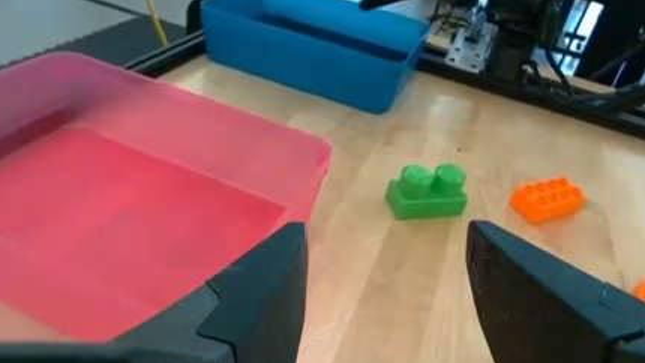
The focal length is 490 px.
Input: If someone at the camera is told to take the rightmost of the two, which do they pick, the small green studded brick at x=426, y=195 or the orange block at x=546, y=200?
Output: the orange block
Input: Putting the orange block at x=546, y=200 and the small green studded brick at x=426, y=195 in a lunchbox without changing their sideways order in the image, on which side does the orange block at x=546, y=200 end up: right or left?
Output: right
